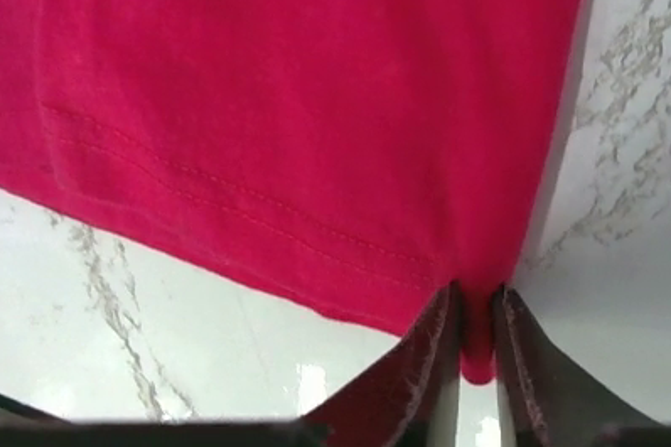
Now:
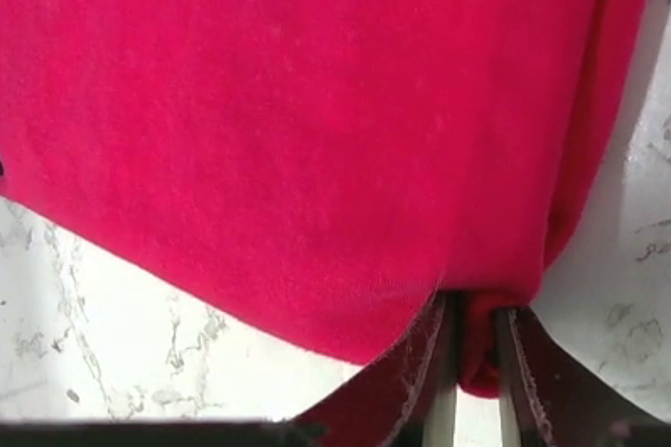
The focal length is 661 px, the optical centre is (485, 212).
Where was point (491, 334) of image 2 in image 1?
moved
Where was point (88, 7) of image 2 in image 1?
out of view
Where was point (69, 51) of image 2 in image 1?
out of view
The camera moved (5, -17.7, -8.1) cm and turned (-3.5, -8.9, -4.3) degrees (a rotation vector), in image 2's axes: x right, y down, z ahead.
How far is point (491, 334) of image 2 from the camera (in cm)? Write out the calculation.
Match in image 1: it moved, so can't triangulate
Estimated depth ≈ 14.0 cm
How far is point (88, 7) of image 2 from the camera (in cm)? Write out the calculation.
Match in image 1: out of view, so can't triangulate
Estimated depth ≈ 18.0 cm
